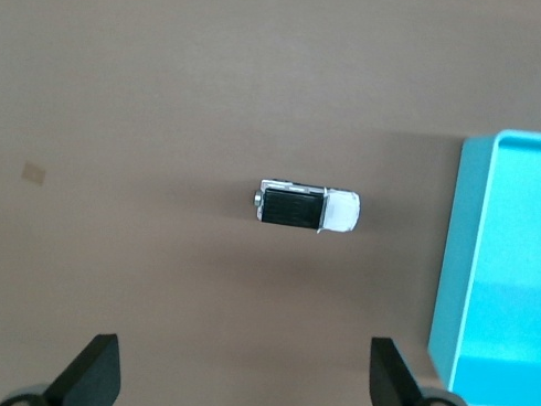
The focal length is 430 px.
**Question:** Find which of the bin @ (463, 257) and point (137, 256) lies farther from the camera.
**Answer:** Point (137, 256) is further.

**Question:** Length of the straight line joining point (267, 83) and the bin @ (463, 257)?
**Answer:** It's about 12.4 in.

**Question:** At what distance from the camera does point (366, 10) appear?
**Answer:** 20.1 in.

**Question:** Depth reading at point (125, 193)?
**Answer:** Roughly 22.2 in.

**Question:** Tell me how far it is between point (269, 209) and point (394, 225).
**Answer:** Somewhere around 6.8 in.

